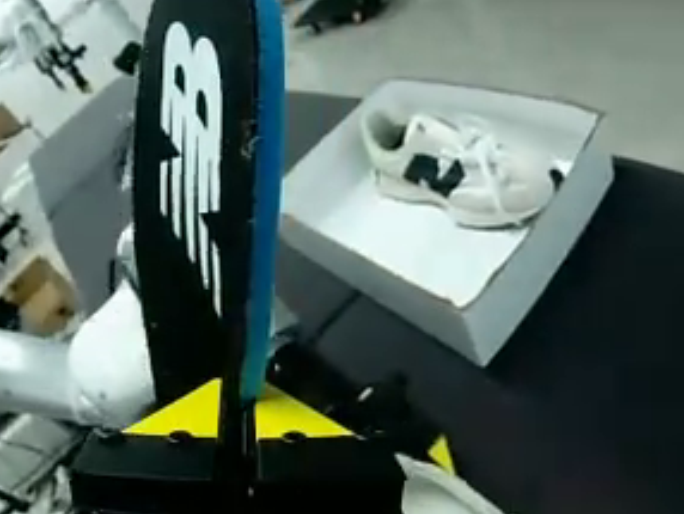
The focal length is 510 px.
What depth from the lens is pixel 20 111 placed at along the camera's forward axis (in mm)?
3463

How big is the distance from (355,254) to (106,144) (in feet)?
4.758

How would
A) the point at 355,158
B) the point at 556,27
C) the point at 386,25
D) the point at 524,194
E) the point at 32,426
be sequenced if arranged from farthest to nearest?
the point at 386,25, the point at 556,27, the point at 32,426, the point at 355,158, the point at 524,194

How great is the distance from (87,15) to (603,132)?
4.284 metres

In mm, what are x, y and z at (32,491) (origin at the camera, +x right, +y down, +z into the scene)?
(-1208, 1022, 1650)

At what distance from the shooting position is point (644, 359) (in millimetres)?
415

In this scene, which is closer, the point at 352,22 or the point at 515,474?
the point at 515,474

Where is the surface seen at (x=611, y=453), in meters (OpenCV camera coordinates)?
(0.243, 0.174, 0.378)

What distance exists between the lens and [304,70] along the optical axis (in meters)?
3.255

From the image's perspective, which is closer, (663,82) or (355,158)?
(355,158)

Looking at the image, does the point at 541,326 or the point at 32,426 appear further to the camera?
the point at 32,426

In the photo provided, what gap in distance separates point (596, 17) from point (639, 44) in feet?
1.179

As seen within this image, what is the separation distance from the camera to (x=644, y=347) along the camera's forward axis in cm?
42.2

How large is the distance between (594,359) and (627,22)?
2218 millimetres

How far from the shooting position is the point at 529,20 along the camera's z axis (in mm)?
2359

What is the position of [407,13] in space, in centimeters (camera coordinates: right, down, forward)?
(49.2, -159.2, 308.5)

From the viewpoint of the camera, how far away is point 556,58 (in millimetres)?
2067

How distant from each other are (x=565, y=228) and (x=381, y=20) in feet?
10.230

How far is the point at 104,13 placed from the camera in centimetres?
352.0

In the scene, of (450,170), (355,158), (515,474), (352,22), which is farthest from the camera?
(352,22)

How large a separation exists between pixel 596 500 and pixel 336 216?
544mm

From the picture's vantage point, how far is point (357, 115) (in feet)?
2.446

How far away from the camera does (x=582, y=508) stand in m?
0.360
